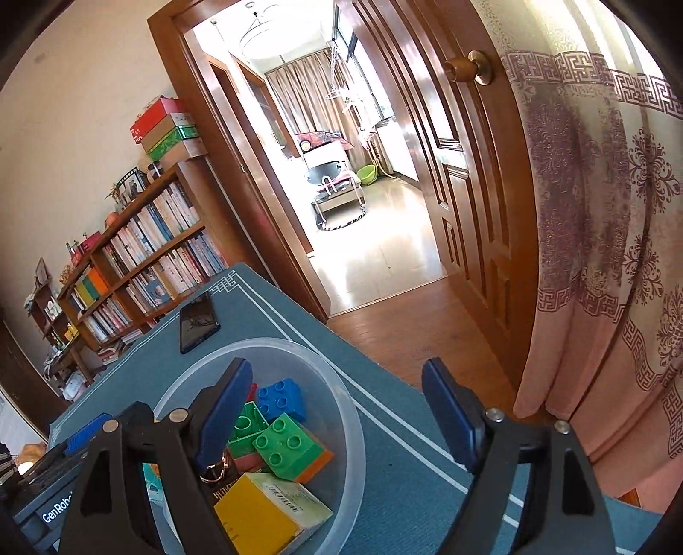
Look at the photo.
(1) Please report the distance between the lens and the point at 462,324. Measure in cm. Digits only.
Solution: 107.9
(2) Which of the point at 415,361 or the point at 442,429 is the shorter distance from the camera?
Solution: point at 442,429
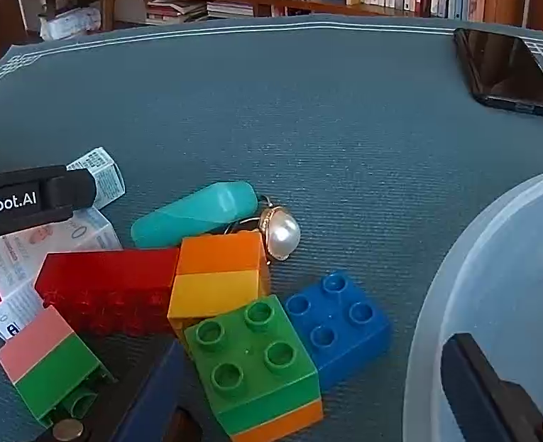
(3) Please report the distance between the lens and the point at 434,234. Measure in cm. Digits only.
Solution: 19.0
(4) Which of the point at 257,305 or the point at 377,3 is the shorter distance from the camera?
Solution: point at 257,305
